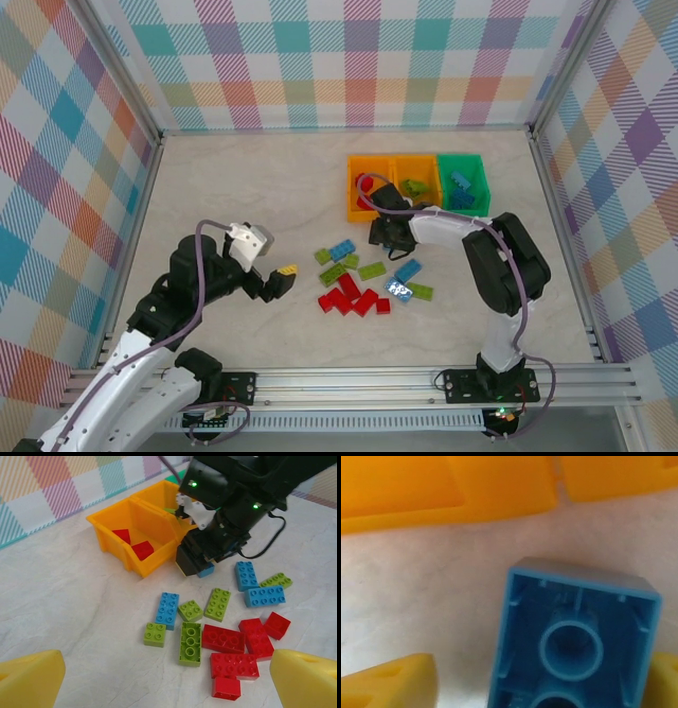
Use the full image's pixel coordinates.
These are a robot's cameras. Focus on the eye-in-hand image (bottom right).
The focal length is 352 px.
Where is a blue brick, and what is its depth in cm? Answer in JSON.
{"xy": [572, 617], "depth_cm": 7.4}
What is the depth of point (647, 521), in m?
0.091
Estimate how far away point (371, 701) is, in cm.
6.6
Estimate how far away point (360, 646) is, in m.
0.106
